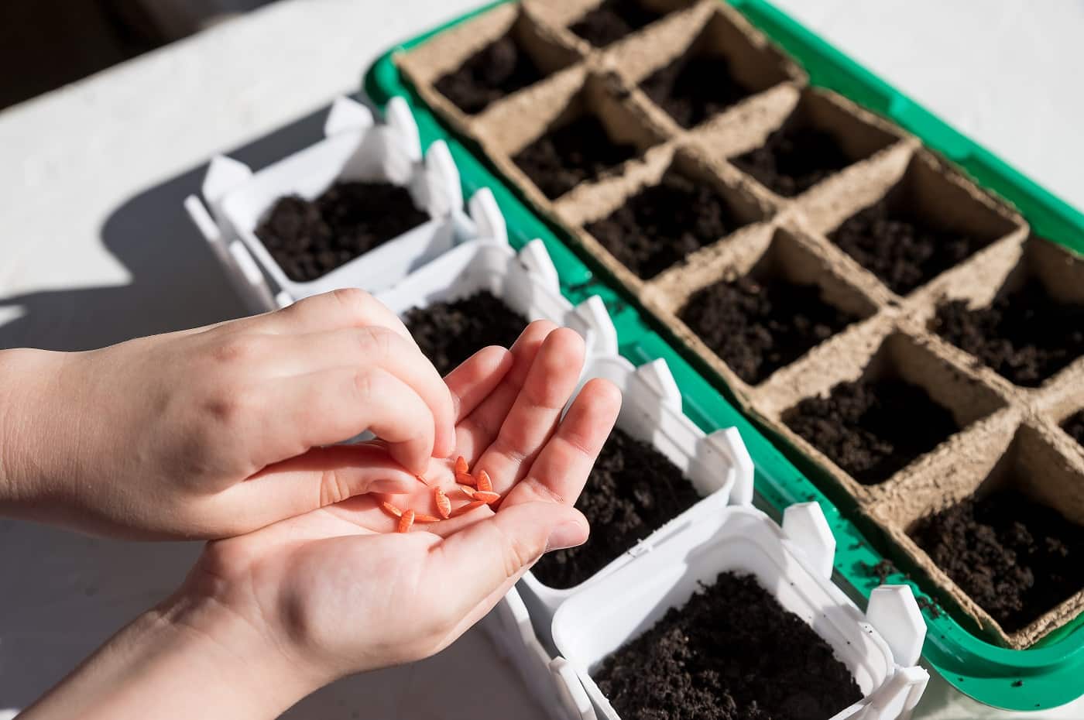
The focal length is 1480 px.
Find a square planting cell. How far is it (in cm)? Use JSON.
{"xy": [889, 411], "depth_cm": 38.9}
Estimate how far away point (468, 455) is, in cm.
34.3
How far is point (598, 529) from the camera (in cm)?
36.0
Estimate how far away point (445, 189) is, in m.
0.417
